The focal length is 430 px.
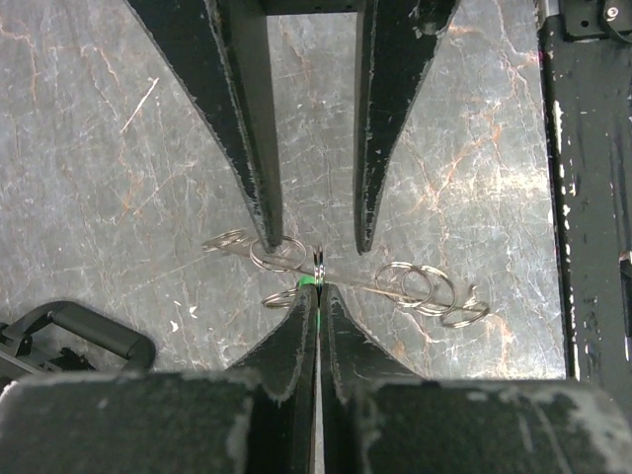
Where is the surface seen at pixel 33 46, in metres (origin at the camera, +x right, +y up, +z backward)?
(-0.317, 0.213, -0.481)

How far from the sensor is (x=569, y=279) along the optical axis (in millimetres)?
349

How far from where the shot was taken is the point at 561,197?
1.168 ft

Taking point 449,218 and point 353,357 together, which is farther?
point 449,218

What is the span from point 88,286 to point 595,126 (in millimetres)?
499

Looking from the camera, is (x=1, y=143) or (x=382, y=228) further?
(x=1, y=143)

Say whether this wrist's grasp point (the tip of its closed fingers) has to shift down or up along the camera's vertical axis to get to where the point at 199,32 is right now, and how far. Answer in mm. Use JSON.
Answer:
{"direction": "up", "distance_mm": 61}

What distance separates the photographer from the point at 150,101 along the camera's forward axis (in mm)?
444

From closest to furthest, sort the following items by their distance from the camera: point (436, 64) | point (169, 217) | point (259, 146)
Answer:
point (259, 146) → point (436, 64) → point (169, 217)

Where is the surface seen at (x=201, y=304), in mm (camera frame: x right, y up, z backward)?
(-109, -65, -413)

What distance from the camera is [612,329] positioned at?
1.109ft

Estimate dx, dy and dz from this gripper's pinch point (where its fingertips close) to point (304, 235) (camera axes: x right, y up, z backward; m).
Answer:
(-0.011, 0.020, -0.249)

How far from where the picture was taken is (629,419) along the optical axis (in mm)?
330

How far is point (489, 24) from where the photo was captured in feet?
1.244

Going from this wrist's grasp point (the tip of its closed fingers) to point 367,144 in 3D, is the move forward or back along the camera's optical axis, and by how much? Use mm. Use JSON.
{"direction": "back", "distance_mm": 42}

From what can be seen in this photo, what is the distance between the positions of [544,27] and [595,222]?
178 millimetres

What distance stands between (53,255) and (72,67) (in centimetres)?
20.5

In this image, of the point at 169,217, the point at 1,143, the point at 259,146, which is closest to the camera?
the point at 259,146

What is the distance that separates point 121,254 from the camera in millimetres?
436

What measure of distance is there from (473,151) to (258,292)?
0.233 meters

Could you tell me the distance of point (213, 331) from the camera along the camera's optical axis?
409 millimetres

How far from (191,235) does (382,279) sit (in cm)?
19.1

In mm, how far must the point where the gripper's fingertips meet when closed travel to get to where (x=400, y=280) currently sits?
240

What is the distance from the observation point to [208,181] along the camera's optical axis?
0.423 meters

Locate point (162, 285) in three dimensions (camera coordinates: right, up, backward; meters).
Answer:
(-0.151, -0.048, -0.423)

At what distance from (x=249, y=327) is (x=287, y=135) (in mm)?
185

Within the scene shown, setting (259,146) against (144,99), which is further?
(144,99)
